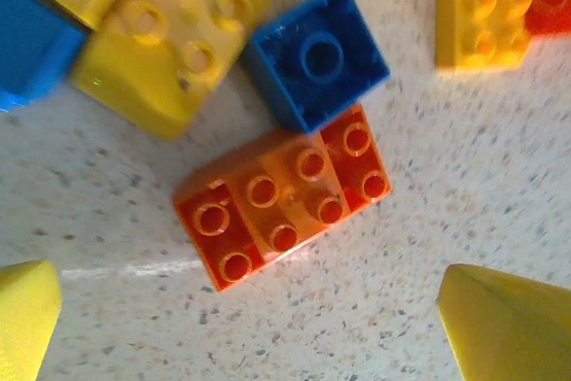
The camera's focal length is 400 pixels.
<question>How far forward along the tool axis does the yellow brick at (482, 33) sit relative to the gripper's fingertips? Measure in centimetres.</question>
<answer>7.4 cm</answer>
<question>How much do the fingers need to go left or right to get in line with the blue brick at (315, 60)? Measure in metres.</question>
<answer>right: 0.019 m</answer>
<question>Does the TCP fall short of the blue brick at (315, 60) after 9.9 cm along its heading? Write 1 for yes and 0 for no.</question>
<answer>0</answer>
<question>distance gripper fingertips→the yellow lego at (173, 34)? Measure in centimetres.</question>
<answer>6.4 cm</answer>
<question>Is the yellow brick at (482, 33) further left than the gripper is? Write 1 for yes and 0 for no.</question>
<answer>0</answer>
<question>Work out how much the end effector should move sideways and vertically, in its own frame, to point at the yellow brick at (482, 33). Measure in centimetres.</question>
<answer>right: 8.1 cm, up: 4.2 cm</answer>
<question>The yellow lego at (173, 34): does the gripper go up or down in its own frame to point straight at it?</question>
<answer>up</answer>
